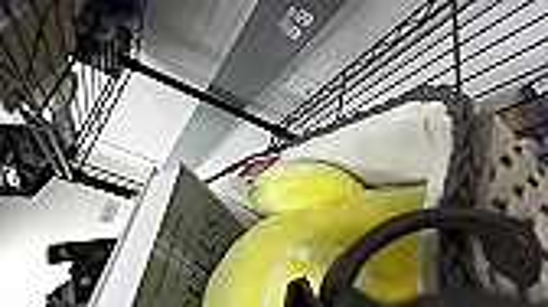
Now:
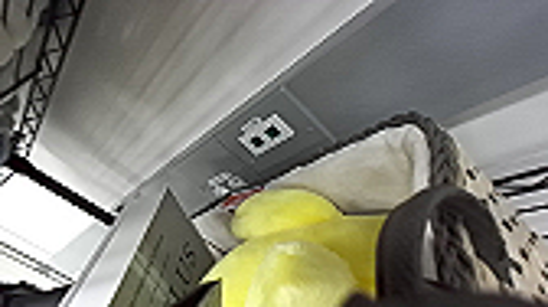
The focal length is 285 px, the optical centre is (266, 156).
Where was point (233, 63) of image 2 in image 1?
out of view
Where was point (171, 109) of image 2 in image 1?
out of view
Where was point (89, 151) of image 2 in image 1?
[178, 42]
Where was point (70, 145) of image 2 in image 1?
[163, 41]
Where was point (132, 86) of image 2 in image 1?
out of view
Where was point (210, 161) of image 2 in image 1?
[277, 0]
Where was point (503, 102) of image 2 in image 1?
out of view
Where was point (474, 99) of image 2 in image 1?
out of view
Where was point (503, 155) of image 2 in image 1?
out of view
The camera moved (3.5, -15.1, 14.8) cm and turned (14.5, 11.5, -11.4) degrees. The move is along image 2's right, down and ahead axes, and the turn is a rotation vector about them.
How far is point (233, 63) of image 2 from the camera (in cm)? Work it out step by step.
Match in image 1: out of view, so can't triangulate
Estimated depth ~ 33.1 cm
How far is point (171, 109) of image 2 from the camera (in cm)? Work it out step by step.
Match in image 1: out of view, so can't triangulate
Estimated depth ~ 42.1 cm
